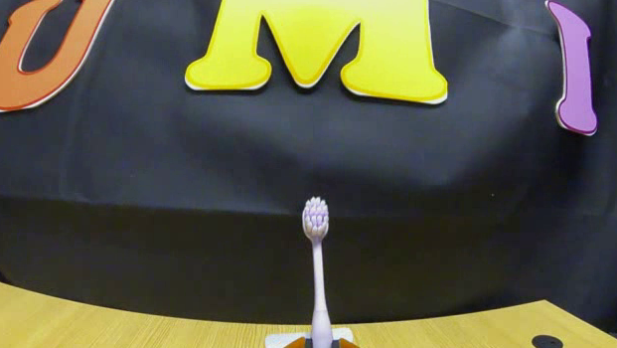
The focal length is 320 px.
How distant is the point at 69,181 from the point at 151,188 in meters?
0.140

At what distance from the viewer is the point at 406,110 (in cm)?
41.6

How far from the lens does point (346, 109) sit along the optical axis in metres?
0.407

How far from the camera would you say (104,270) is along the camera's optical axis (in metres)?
0.358

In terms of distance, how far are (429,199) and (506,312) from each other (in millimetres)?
248

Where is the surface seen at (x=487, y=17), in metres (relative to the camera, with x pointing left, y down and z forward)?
(-0.304, -0.330, 0.435)

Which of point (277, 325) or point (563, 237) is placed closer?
point (277, 325)

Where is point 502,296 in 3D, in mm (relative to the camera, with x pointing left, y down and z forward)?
(-337, 232, 438)

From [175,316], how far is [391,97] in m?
0.450

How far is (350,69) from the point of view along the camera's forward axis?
408 millimetres

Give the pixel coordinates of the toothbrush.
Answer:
(317, 278)

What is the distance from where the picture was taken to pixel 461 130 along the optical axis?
418 millimetres

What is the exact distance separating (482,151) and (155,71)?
486 millimetres

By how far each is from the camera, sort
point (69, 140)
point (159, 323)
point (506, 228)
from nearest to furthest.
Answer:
1. point (159, 323)
2. point (69, 140)
3. point (506, 228)

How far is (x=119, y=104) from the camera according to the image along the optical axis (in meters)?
0.384

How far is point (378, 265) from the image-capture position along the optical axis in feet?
1.340

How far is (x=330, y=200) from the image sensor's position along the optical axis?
399 millimetres

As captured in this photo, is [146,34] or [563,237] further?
[563,237]
